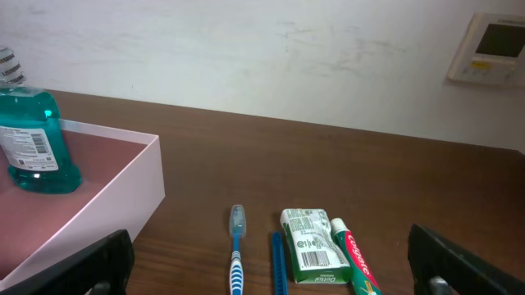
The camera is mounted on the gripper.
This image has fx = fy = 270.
Is the toothbrush at <238, 221> to the gripper's left or to its right? -> Left.
The toothpaste tube at <362, 279> is to the right of the end effector, true? -> Yes
Report the distance the toothbrush at <238, 221> lies ahead of the fingertips along the gripper's heading. Give it in cm. -> Still 16.9 cm.
Between the teal bottle at <44, 172> and the blue comb at <280, 262>, which lies closer to the gripper fingers? -> Looks like the blue comb.
How deep is the toothpaste tube at <362, 279> relative to the fingertips, in the gripper's pointing direction? Give it in cm. -> About 10.8 cm.
